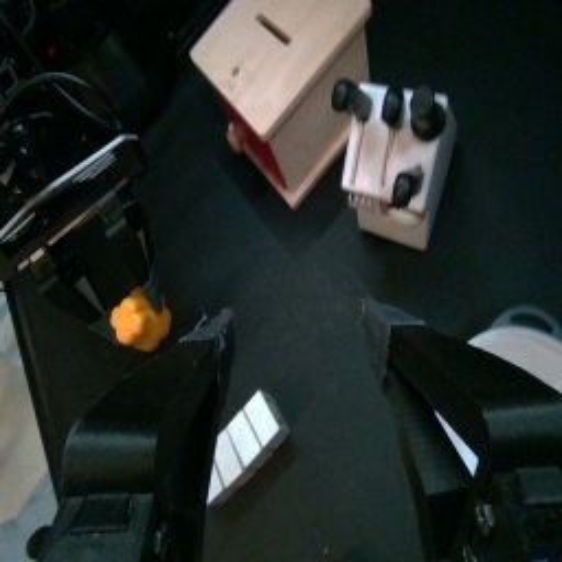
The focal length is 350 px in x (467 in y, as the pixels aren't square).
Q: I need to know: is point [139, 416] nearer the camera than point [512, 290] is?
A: yes
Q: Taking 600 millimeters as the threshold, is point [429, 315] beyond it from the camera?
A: no
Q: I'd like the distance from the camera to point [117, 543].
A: 65 millimeters, roughly.
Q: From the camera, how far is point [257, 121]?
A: 325 millimeters.
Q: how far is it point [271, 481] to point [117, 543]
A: It's about 294 millimeters.
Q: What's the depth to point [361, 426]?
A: The depth is 325 millimeters.
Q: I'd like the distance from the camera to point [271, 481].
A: Approximately 336 millimeters.
